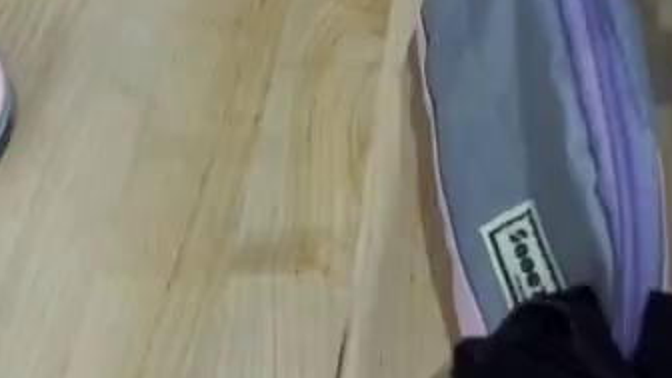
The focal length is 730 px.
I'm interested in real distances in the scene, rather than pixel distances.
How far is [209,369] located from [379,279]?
69 millimetres

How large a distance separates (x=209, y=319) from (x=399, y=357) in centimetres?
7.0

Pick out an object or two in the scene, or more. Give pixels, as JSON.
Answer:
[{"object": "bag", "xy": [533, 127]}]

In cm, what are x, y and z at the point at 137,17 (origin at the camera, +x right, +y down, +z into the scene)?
(-8.4, -7.3, 33.7)

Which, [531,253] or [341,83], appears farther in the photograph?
[341,83]

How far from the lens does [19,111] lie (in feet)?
1.026

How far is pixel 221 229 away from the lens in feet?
0.941

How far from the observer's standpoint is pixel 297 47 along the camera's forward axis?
1.084 feet

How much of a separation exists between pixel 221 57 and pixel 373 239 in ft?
0.350

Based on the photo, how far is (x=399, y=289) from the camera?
0.274 m

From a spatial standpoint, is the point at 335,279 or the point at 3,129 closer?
the point at 335,279

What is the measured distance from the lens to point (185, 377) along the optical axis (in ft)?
0.849

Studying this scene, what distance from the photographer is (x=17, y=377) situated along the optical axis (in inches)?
10.23

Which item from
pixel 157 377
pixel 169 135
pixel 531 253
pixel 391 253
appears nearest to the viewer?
pixel 531 253

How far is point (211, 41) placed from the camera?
33.2cm

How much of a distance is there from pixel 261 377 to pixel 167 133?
4.30 inches

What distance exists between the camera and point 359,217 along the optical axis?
289 millimetres

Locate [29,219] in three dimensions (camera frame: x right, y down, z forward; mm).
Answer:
(-113, 12, 289)
